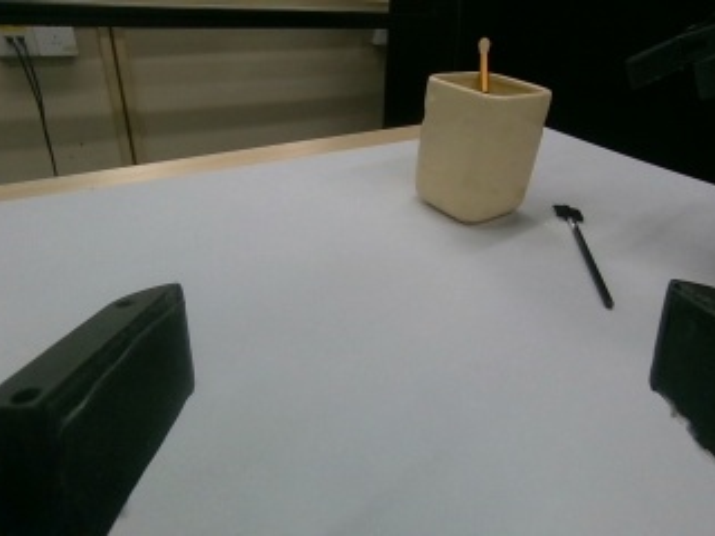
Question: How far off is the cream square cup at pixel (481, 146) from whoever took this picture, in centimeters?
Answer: Roughly 37.8 centimeters from the viewpoint.

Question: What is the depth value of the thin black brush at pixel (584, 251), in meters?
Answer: I'd estimate 0.387 meters.

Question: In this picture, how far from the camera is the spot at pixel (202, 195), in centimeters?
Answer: The spot at pixel (202, 195) sits about 43.2 centimeters away.

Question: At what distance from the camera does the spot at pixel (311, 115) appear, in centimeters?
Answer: Depth: 177.3 centimeters.

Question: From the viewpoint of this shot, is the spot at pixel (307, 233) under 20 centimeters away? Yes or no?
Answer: No

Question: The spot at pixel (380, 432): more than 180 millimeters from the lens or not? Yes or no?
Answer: Yes

